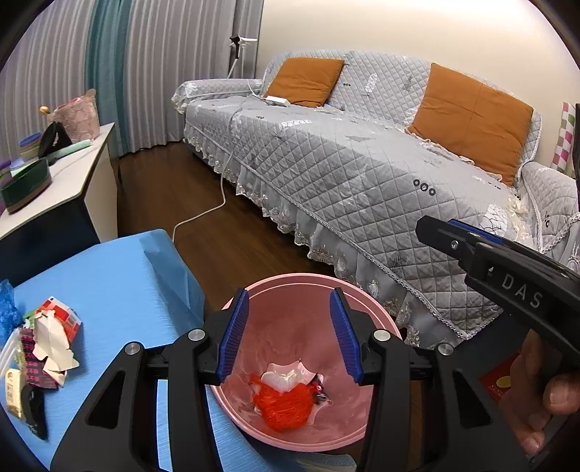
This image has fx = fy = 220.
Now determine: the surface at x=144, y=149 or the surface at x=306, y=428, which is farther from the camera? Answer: The surface at x=144, y=149
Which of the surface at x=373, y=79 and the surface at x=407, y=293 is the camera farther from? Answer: The surface at x=373, y=79
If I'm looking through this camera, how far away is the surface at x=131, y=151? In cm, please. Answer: 157 centimetres
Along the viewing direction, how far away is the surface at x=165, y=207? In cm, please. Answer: 96 centimetres
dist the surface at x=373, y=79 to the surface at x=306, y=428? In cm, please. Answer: 144 centimetres
